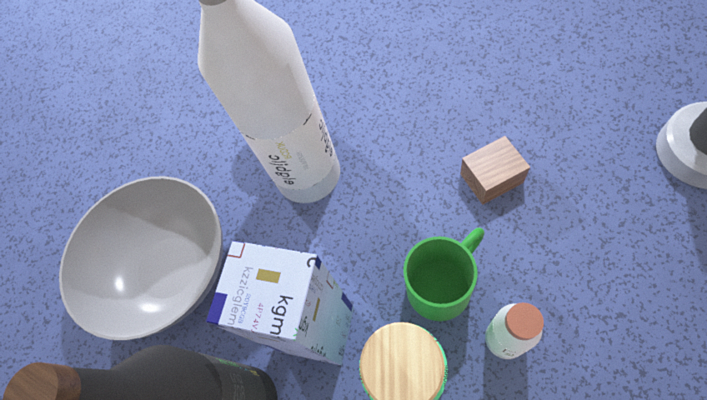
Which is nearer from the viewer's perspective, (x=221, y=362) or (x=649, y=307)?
(x=221, y=362)

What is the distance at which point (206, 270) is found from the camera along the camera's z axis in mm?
565

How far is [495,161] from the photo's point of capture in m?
0.535

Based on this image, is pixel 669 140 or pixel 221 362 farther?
pixel 669 140

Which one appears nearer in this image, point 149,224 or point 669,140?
point 669,140

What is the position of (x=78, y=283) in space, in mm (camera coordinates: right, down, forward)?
(-323, 99, 540)

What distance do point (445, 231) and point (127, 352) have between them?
405 mm

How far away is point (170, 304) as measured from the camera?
556 millimetres

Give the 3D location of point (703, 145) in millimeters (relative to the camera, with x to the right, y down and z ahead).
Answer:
(382, -60, 501)

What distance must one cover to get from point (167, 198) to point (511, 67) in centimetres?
49.2

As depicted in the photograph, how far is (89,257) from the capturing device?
56.2 cm

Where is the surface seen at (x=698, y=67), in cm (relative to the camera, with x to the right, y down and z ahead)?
(44.5, -17.2, 59.3)

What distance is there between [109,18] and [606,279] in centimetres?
86.2

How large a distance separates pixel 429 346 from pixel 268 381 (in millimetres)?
216

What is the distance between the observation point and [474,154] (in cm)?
54.2

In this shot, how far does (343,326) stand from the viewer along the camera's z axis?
48.3cm

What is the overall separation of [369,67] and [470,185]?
0.781 feet

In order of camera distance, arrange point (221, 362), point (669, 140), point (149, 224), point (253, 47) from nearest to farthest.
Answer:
point (253, 47), point (221, 362), point (669, 140), point (149, 224)

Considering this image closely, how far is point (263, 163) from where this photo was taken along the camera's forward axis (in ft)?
1.712

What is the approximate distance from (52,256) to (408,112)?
1.699 feet

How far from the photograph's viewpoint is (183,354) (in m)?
0.343

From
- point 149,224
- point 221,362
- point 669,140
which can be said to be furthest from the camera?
point 149,224

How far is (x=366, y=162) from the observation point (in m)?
0.605
